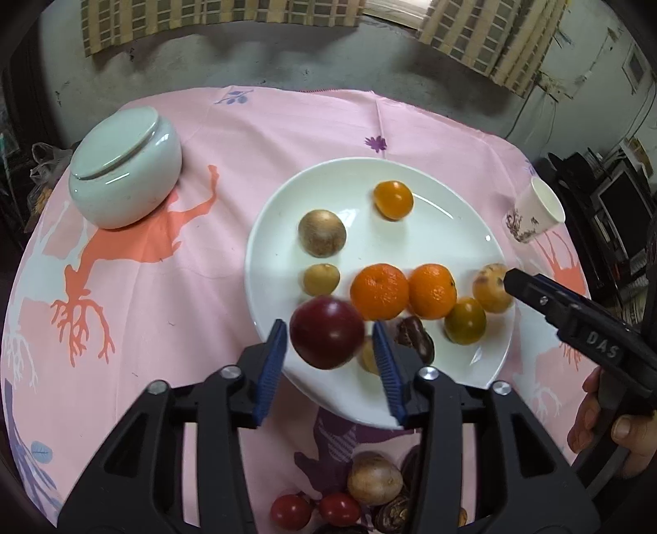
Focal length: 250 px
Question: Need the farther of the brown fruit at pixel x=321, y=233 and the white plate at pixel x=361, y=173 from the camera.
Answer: The white plate.

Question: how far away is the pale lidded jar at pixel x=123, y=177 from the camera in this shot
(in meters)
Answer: 0.157 meters.

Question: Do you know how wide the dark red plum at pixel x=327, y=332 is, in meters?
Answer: 0.033 meters.

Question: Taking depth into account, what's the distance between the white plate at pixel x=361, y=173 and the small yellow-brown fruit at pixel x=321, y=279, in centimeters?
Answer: 13.2 centimeters.

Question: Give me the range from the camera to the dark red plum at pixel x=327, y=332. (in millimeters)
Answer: 104 millimeters.

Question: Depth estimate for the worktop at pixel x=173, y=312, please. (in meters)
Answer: 0.173 meters.

